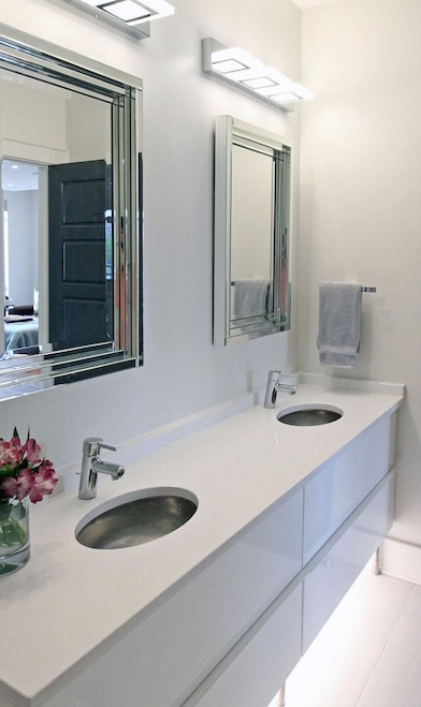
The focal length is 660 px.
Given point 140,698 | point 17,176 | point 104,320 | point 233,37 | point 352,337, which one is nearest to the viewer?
point 140,698

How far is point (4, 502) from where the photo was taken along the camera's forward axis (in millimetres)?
1231

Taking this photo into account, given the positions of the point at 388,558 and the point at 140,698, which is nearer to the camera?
the point at 140,698

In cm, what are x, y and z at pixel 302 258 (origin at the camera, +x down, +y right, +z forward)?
(-44, 42, 309)

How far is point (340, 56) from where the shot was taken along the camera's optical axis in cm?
292

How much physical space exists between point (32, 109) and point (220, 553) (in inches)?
43.1

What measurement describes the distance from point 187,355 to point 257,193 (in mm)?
762

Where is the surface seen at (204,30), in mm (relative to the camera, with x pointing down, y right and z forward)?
(-1061, -19, 2265)

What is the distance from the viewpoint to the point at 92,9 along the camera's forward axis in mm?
1737

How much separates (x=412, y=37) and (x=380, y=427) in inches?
61.9

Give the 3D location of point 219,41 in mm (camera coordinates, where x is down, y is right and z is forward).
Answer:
(-1044, 31, 2303)

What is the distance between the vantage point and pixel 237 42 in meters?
2.48

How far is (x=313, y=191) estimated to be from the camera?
9.96 ft

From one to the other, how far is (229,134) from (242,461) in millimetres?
1136

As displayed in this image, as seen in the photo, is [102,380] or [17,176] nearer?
[17,176]

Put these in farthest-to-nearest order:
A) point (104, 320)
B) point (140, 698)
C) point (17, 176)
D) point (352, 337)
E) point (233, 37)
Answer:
point (352, 337), point (233, 37), point (104, 320), point (17, 176), point (140, 698)

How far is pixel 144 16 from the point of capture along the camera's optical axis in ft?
5.91

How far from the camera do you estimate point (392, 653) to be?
240cm

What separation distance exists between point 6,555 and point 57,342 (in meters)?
0.59

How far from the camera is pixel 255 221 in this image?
8.50 feet

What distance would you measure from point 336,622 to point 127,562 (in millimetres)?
1554

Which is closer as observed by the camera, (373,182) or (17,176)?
(17,176)

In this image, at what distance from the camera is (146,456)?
201 centimetres
